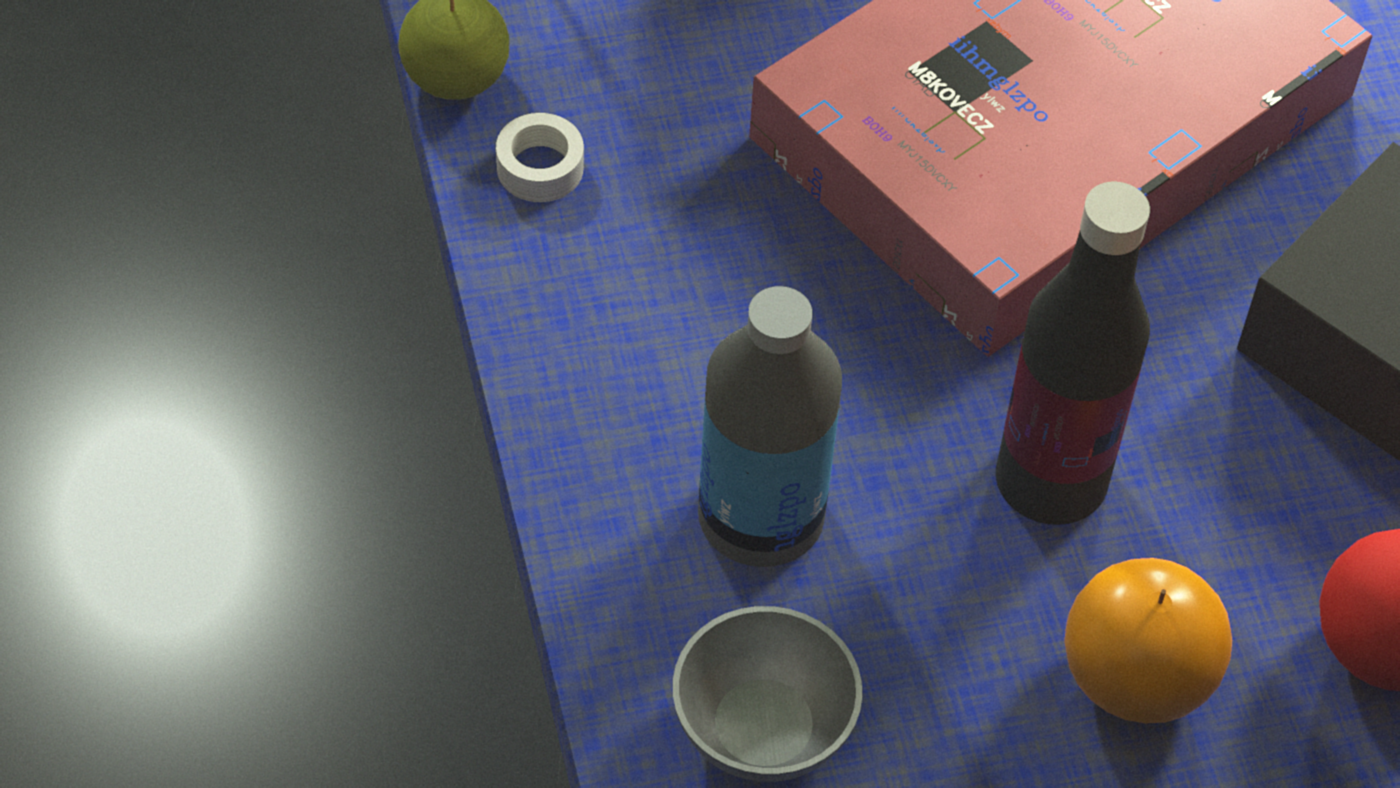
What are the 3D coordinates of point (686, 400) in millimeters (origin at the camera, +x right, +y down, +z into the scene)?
(-7, 3, 1589)

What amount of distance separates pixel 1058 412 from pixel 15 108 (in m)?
1.45

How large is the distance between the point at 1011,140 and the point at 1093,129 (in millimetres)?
47

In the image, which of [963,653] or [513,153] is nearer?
[963,653]

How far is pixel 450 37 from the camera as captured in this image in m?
1.66

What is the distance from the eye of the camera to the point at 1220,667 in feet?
4.75

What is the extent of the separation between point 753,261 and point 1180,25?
27.9cm

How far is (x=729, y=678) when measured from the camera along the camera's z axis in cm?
148.6

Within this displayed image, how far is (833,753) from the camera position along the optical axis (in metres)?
1.43

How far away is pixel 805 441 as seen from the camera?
4.731 ft

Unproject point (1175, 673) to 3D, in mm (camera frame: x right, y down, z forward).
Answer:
(229, 135, 1434)

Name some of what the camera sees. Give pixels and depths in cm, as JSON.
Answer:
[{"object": "bottle", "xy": [1078, 367], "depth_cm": 143.7}]

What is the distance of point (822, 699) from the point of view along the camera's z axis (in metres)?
1.48

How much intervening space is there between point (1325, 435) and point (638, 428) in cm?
36.7

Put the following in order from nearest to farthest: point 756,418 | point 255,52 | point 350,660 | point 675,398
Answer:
1. point 756,418
2. point 675,398
3. point 350,660
4. point 255,52

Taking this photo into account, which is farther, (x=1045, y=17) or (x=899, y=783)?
(x=1045, y=17)

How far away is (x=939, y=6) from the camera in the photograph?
1.68 m

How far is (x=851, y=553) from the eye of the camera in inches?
60.56
